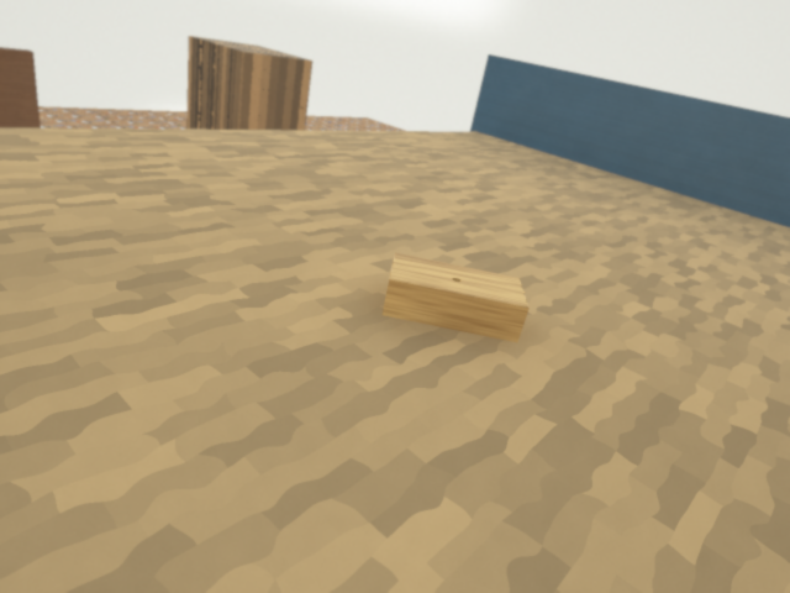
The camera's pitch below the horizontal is 25 deg.
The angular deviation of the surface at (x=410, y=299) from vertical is 0 deg.
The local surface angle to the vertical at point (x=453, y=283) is 89 deg.
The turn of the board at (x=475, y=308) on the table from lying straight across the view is 4 deg.
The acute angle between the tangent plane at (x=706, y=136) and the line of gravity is 0 deg.
